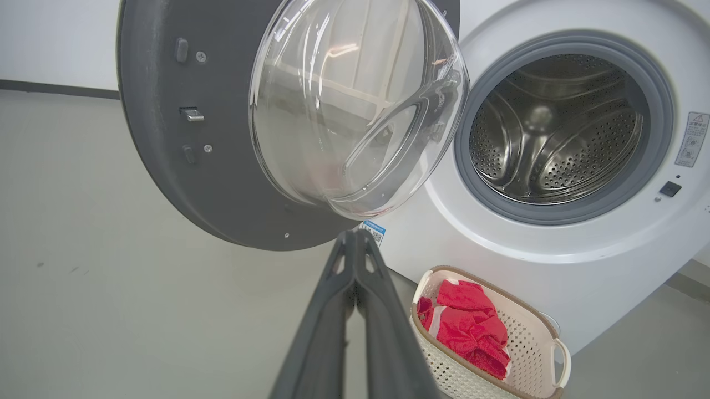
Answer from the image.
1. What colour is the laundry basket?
The laundry basket is cream with a brown rim.
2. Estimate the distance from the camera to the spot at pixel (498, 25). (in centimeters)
Approximately 44.2 centimeters
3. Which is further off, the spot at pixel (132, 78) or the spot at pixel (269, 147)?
The spot at pixel (269, 147)
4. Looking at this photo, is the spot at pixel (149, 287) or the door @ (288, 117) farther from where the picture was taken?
The spot at pixel (149, 287)
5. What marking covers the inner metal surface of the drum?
Small round holes
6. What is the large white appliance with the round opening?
It is a front-loading washing machine.
